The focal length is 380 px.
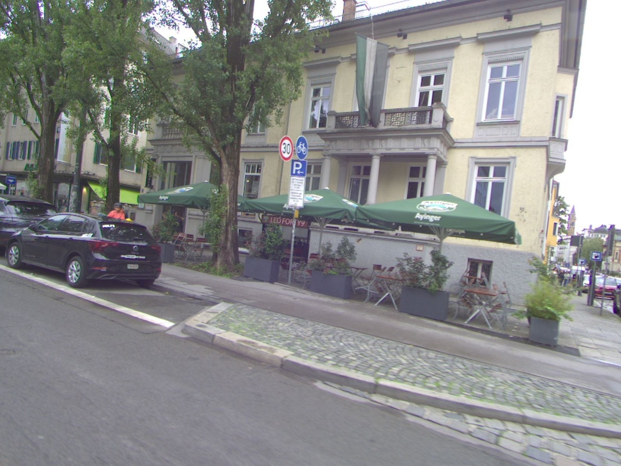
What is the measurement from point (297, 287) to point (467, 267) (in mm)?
7474

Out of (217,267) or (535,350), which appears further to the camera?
(217,267)

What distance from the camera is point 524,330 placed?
8491 millimetres

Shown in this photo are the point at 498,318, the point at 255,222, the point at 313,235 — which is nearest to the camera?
the point at 498,318

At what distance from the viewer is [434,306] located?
324 inches

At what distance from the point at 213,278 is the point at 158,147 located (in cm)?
1473

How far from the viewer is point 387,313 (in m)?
8.09

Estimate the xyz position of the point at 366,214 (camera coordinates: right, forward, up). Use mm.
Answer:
(1368, 9221, 426)

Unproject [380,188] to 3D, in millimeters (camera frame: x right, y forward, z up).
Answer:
(3071, 16621, 1840)

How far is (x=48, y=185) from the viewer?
1983 centimetres

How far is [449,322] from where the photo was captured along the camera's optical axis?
8088 mm

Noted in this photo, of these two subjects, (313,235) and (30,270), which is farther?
(313,235)

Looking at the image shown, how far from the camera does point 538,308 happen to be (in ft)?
24.2

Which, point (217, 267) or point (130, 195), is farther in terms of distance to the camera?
point (130, 195)

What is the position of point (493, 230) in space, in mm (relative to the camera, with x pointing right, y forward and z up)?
(3734, 7716, 49)

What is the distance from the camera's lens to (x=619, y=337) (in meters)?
9.20

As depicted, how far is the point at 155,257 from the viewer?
8331 millimetres

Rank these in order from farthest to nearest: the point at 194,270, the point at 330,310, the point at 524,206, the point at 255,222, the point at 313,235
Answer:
the point at 255,222
the point at 313,235
the point at 524,206
the point at 194,270
the point at 330,310

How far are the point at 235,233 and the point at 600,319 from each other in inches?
489

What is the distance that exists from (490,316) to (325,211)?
510 centimetres

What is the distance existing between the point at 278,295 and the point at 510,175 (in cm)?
1012

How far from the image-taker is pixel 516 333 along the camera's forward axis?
801cm

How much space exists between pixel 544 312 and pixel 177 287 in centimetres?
782
